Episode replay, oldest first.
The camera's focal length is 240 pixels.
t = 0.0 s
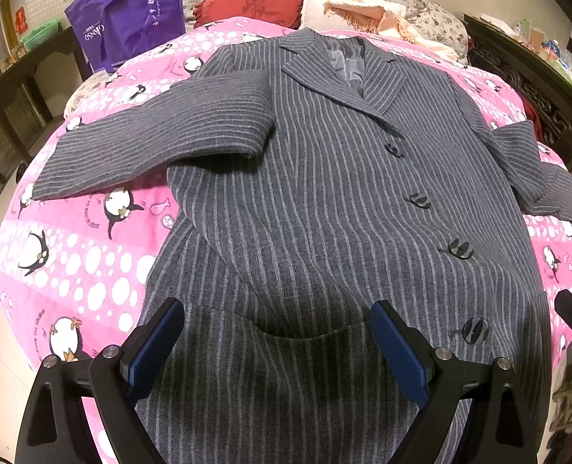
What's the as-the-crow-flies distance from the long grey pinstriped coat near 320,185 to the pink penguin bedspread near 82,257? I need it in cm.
22.1

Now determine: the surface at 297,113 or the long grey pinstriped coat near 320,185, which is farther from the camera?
surface at 297,113

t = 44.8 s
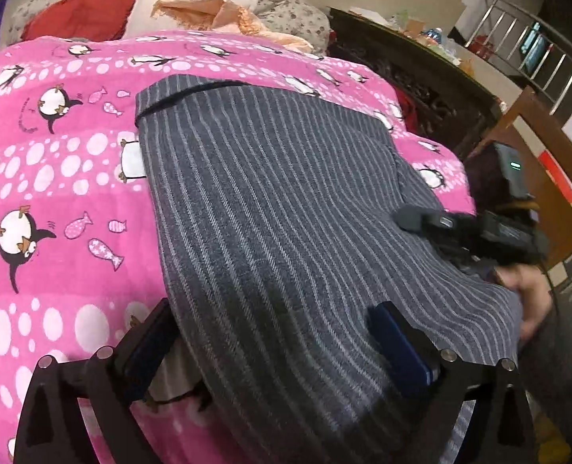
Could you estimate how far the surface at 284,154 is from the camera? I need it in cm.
15.2

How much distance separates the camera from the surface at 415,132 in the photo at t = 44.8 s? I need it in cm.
65.0

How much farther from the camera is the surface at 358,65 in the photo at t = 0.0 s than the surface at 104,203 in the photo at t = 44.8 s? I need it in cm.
18.8

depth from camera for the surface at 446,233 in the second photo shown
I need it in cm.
14.9

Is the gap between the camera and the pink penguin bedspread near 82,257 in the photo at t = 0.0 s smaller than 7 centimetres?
no

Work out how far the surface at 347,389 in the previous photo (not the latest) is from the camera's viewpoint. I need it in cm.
11.1

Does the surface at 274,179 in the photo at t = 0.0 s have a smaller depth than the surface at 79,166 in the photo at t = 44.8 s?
no

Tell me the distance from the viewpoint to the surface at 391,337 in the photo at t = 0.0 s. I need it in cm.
8.8

